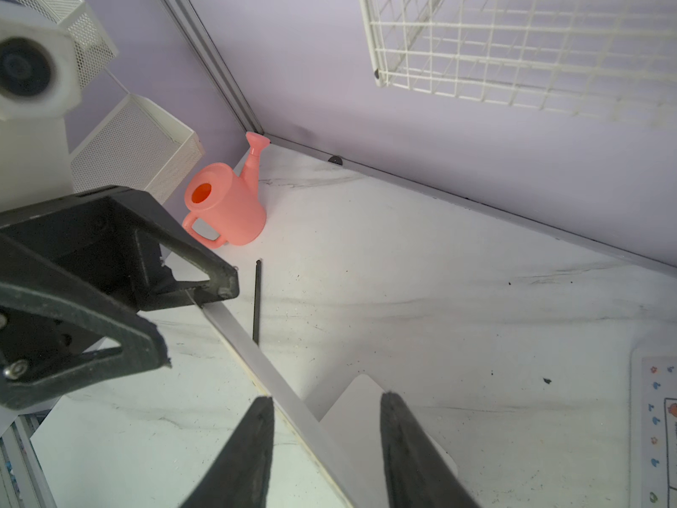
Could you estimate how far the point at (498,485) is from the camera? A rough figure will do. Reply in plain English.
The depth of the point at (498,485) is 32 cm.
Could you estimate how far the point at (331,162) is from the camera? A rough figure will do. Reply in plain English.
The depth of the point at (331,162) is 58 cm.
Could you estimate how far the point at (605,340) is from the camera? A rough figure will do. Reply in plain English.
The depth of the point at (605,340) is 35 cm.
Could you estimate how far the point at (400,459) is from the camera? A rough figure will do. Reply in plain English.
The depth of the point at (400,459) is 8 cm.
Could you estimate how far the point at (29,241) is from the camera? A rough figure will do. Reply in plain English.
The depth of the point at (29,241) is 12 cm.
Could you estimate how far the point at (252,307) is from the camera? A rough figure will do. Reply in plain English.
The depth of the point at (252,307) is 48 cm.
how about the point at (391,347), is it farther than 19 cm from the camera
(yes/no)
yes
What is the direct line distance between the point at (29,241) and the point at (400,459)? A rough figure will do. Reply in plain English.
The point at (29,241) and the point at (400,459) are 16 cm apart.
